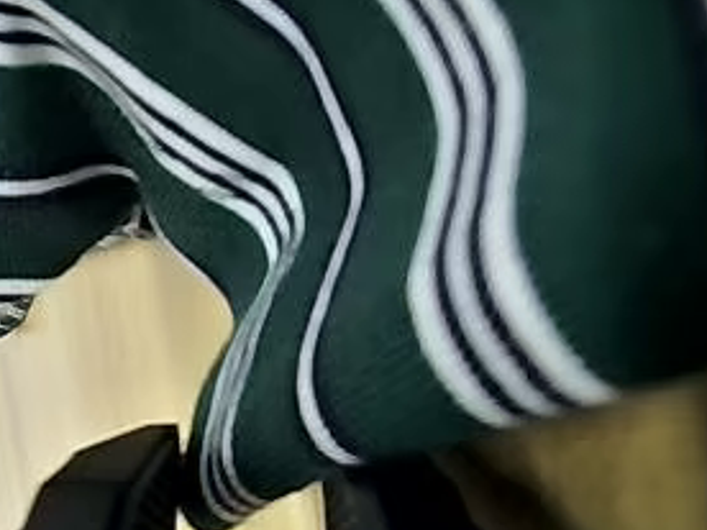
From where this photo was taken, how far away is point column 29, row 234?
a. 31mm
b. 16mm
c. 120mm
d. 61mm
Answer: c. 120mm
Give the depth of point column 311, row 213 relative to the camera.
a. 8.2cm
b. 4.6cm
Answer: a. 8.2cm
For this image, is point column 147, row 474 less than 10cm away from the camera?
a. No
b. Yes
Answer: b. Yes
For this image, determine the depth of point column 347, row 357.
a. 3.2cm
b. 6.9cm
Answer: b. 6.9cm
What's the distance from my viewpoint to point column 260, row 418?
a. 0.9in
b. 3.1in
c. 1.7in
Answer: b. 3.1in
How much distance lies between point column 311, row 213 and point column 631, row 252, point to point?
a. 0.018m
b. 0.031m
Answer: b. 0.031m
